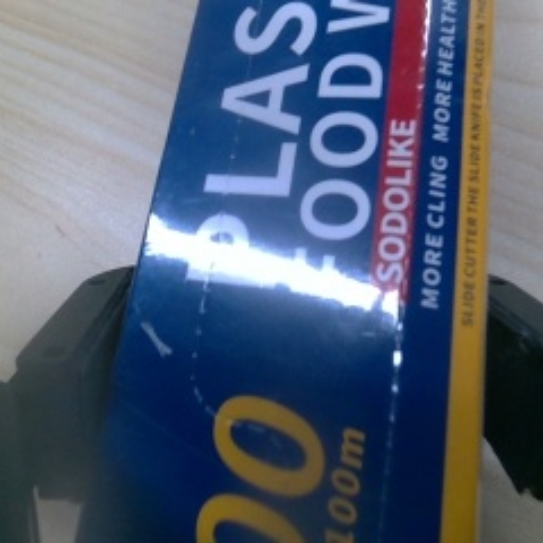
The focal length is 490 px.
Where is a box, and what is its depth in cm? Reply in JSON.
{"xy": [290, 433], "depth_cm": 6.7}
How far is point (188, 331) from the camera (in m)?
0.074
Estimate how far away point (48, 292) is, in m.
0.133
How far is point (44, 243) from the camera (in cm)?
13.7
